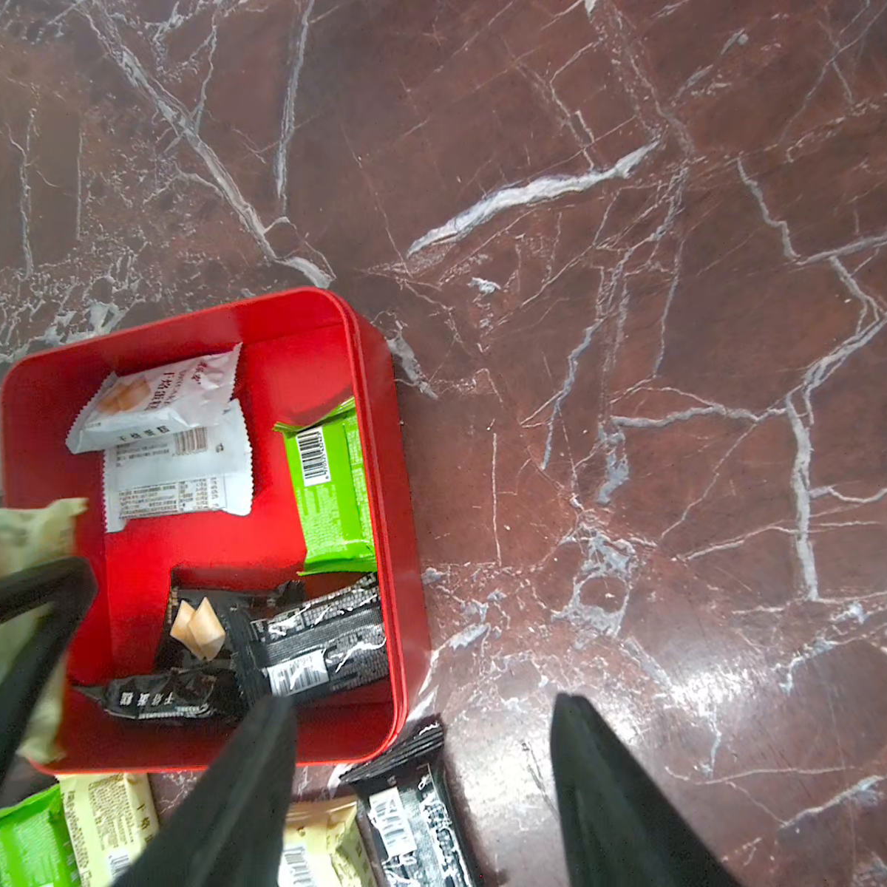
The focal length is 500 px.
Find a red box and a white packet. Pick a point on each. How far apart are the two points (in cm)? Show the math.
Red box: pixel (316, 355), depth ~ 27.2 cm
White packet: pixel (168, 398), depth ~ 25.6 cm
Difference across the image ~ 7.6 cm
Depth difference = 27.2 - 25.6 = 1.6 cm
Straight-line distance = sqrt(difference across the image**2 + depth difference**2) = sqrt(7.6**2 + 1.6**2) = 7.8 cm
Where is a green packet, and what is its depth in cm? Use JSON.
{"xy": [321, 448], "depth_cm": 25.2}
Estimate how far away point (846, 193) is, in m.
0.225
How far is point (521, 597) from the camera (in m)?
0.243
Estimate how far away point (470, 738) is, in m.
0.245
